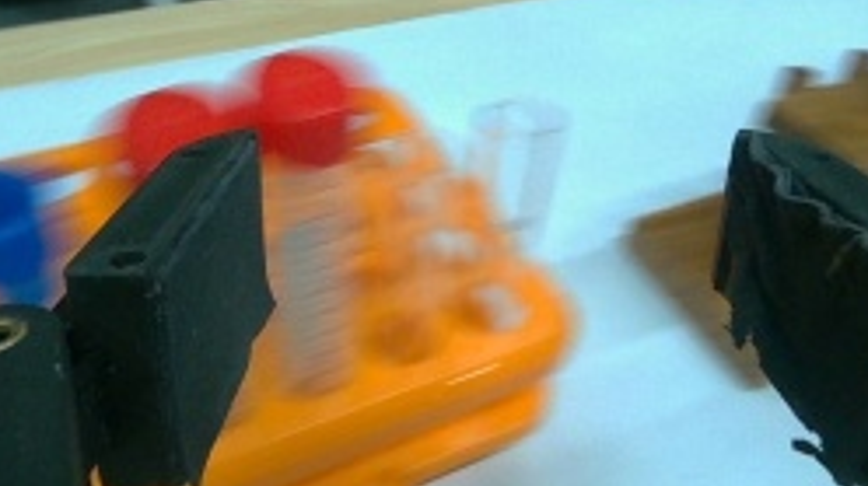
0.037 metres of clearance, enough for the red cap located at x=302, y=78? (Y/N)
Y.
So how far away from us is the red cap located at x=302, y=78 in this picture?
Approx. 0.125 metres.
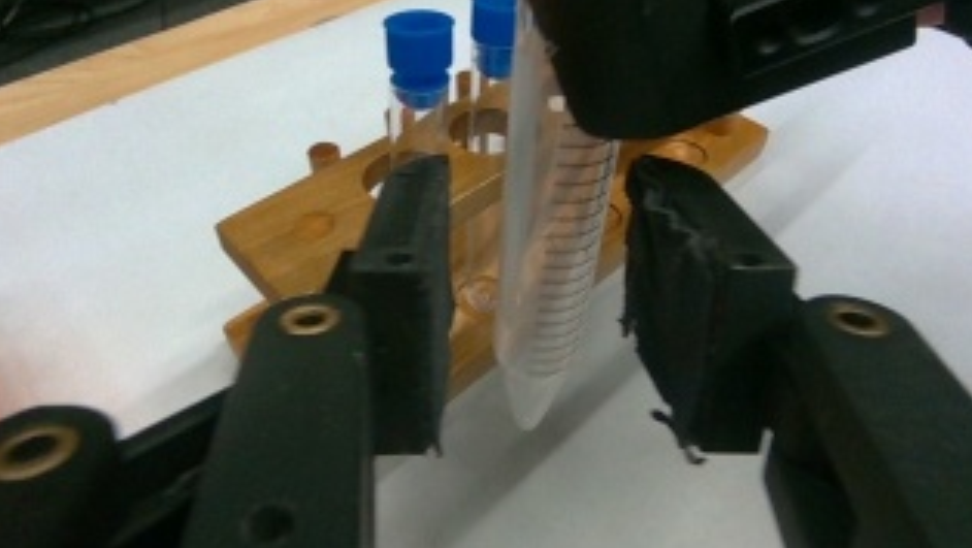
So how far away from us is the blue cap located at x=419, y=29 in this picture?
Approx. 0.154 metres.
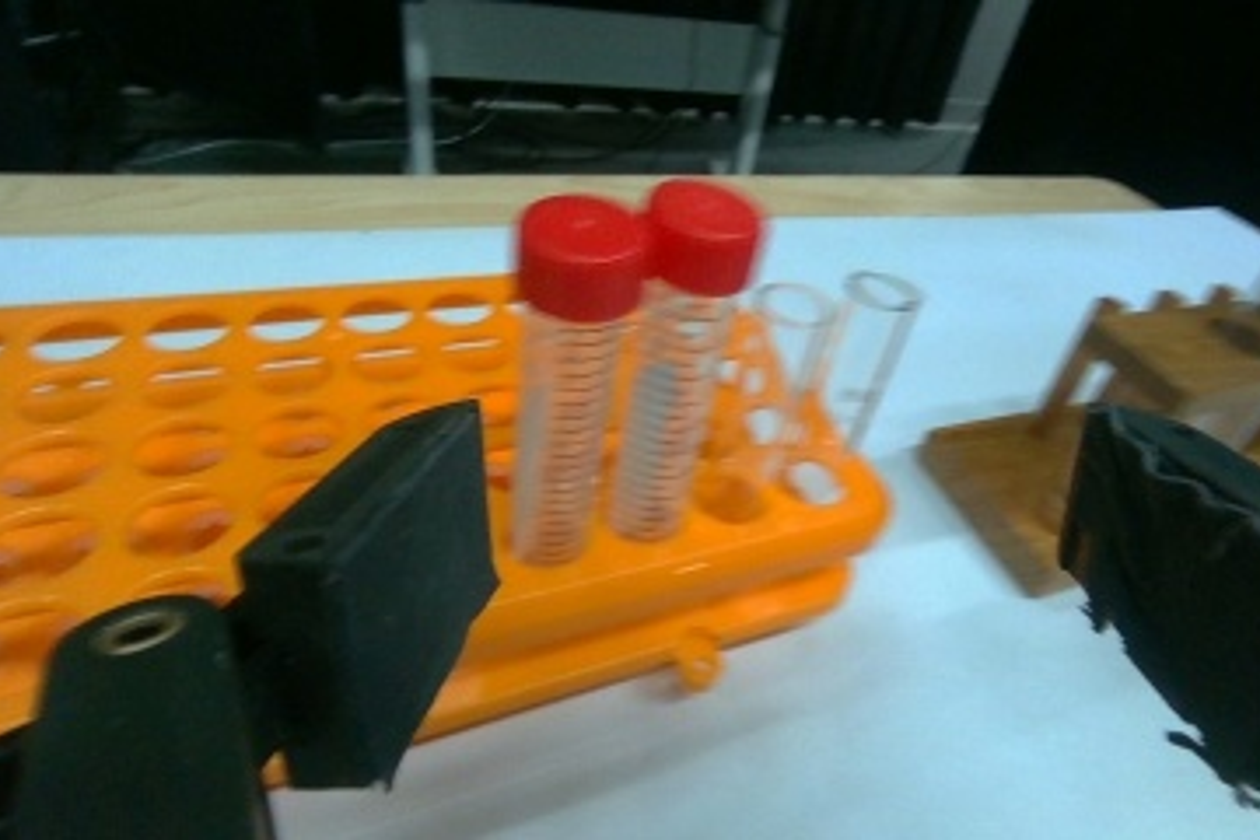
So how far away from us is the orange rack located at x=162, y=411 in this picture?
Approx. 0.170 metres.
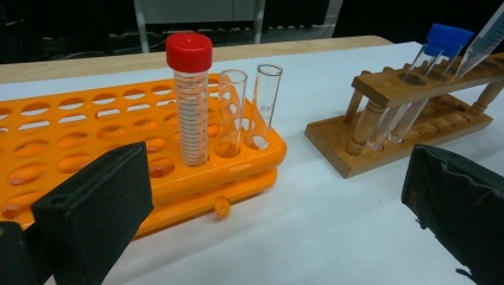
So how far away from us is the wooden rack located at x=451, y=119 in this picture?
Approx. 0.305 metres.
